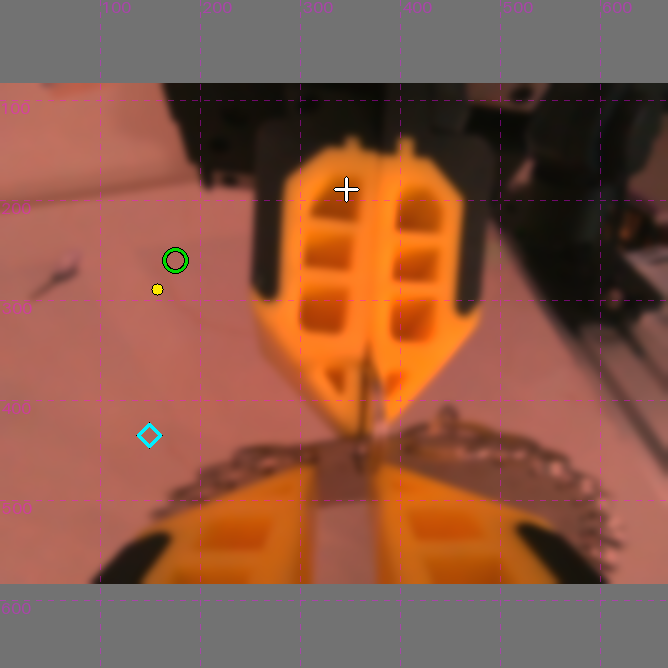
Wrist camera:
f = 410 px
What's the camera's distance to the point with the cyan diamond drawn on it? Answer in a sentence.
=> The point with the cyan diamond drawn on it has a depth from the camera of 10 in.
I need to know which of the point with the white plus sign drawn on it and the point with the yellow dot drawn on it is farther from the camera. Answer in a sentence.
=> Of the pair the point with the white plus sign drawn on it and the point with the yellow dot drawn on it, the one farther out is the point with the yellow dot drawn on it.
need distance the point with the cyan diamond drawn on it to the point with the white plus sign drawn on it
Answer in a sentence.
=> The real-world distance between the point with the cyan diamond drawn on it and the point with the white plus sign drawn on it is approximately 9 in.
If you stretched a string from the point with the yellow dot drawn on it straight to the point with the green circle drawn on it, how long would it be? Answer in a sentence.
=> Straight-line distance, the point with the yellow dot drawn on it to the point with the green circle drawn on it: 2 in.
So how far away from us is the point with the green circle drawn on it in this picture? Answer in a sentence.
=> From the viewpoint of this photo, the point with the green circle drawn on it is 16 in away.
